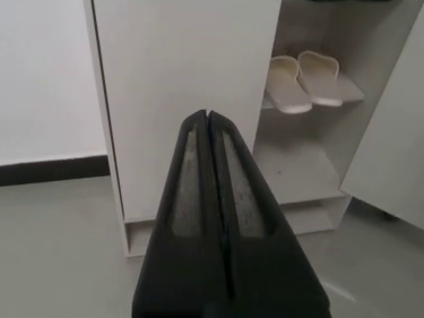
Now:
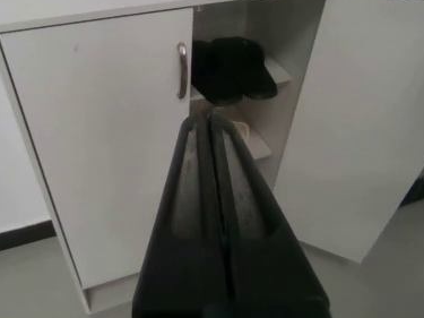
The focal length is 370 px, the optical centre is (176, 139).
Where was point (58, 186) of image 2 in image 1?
[119, 67]
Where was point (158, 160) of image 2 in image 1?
[238, 57]
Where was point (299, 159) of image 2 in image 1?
[406, 94]
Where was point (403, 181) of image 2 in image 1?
out of view
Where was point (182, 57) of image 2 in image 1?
out of view
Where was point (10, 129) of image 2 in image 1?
[76, 37]
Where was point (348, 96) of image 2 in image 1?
out of view
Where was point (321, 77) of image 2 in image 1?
out of view
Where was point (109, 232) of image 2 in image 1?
[167, 149]
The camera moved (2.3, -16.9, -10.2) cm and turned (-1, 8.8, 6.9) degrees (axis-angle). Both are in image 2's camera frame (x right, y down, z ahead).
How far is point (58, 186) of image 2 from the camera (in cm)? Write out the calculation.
In image 1: (119, 67)
Lens distortion: small
Without the rotation = (119, 67) rotated by (1, -8.8, -6.9) degrees = (50, 69)
Parallax in y = 69 - 186 = -117 px
Pixels from centre = 69 - 139 = -70 px
Depth = (focal length · move down - pixels from centre · move ahead) / parallax = (370 · (-16.9) - (-70) · (-10.2)) / (-117) = (-6253 - 714) / (-117) = -6967 / (-117) = 59.5 cm
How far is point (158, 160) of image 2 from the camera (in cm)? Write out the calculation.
In image 1: (238, 57)
Lens distortion: small
Without the rotation = (238, 57) rotated by (1, -8.8, -6.9) degrees = (170, 48)
Parallax in y = 48 - 160 = -112 px
Pixels from centre = 48 - 139 = -91 px
Depth = (focal length · move down - pixels from centre · move ahead) / parallax = (370 · (-16.9) - (-91) · (-10.2)) / (-112) = (-6253 - 928.2) / (-112) = -7181.2 / (-112) = 64.1 cm
